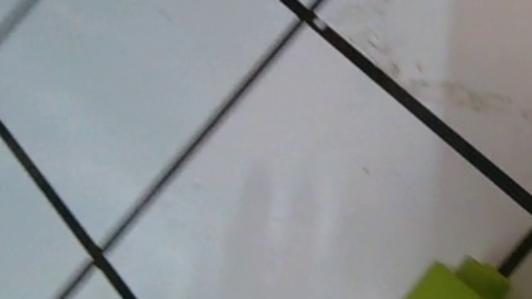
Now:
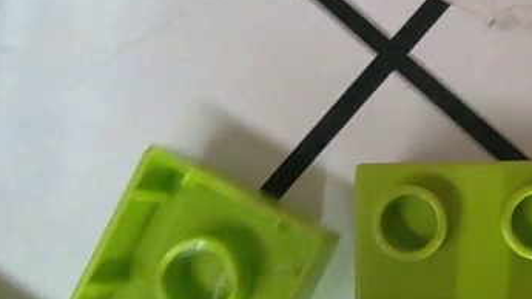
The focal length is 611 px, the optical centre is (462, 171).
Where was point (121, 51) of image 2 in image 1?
[368, 217]
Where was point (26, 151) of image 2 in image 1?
[307, 283]
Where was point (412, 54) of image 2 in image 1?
out of view
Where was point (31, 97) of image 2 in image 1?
[311, 247]
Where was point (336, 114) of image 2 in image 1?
[511, 260]
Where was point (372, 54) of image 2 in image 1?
out of view
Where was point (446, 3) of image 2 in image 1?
out of view
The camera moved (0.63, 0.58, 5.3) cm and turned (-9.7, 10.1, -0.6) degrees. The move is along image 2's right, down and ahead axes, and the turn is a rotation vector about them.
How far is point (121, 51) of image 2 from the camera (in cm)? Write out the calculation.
Same point in image 1: (368, 217)
Lens distortion: small
With the camera's turn undone = (368, 217) rotated by (9.7, -10.1, 0.6) degrees = (253, 111)
Disparity in x = 253 - 121 = 132 px
Pixels from centre = 253 - 462 = -209 px
Depth = (focal length * move right - pixels from centre * move ahead) / disparity = (611 * 0.63 - (-209) * 5.3) / 132 = (384.93 - (-1107.7)) / 132 = 1492.63 / 132 = 11.3 cm
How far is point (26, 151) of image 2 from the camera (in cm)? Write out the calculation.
Same point in image 1: (307, 283)
Lens distortion: small
With the camera's turn undone = (307, 283) rotated by (9.7, -10.1, 0.6) degrees = (189, 179)
Disparity in x = 189 - 26 = 163 px
Pixels from centre = 189 - 462 = -273 px
Depth = (focal length * move right - pixels from centre * move ahead) / disparity = (611 * 0.63 - (-273) * 5.3) / 163 = (384.93 - (-1446.9)) / 163 = 1831.83 / 163 = 11.2 cm
